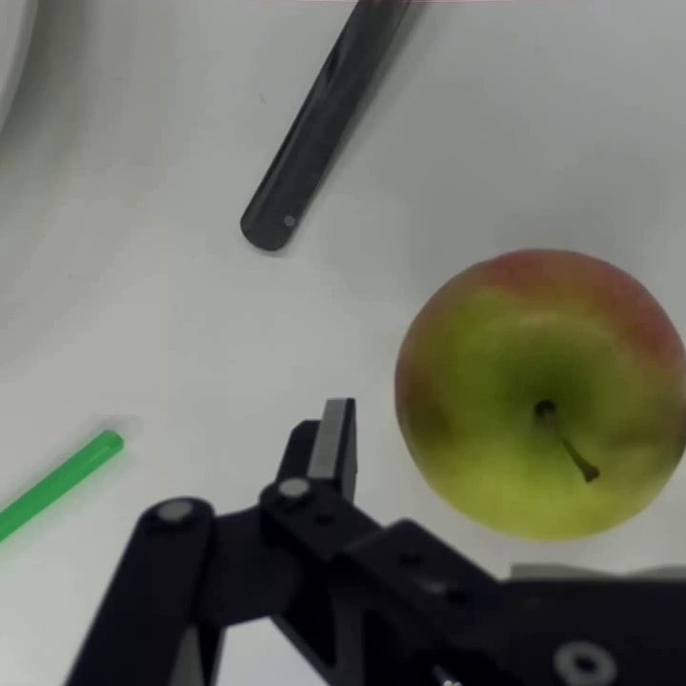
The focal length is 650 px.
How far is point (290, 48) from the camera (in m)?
0.189
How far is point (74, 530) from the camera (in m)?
0.221
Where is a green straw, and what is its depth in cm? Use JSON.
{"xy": [104, 446], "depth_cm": 20.9}
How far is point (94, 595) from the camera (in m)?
0.224
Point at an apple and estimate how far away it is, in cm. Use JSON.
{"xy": [545, 373], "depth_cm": 13.3}
